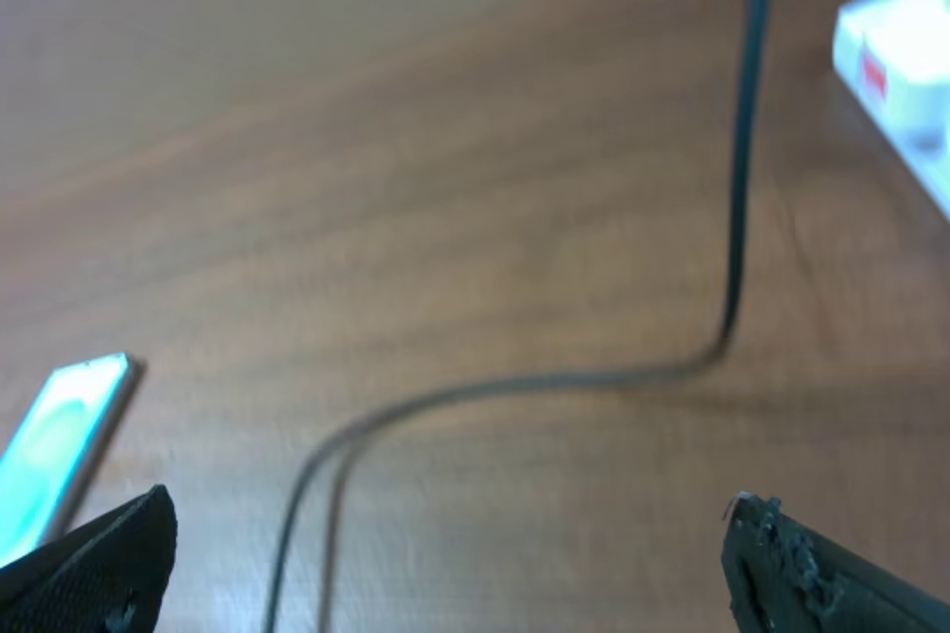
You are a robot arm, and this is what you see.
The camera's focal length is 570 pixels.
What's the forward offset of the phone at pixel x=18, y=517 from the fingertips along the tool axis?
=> about 13.7 centimetres
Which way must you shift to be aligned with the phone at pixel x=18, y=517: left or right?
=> left
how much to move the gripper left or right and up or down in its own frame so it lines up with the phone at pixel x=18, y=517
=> left by 21.3 centimetres; down by 13.4 centimetres
